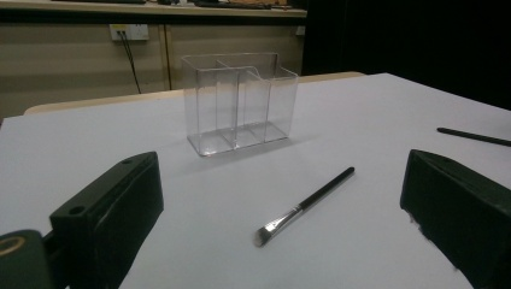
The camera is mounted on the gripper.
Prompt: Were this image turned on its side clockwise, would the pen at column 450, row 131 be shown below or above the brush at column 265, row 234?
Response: Below.

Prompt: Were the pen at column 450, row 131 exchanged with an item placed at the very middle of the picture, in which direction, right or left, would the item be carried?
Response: Right.

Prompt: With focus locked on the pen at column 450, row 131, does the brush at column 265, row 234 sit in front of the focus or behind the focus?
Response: In front of the focus.

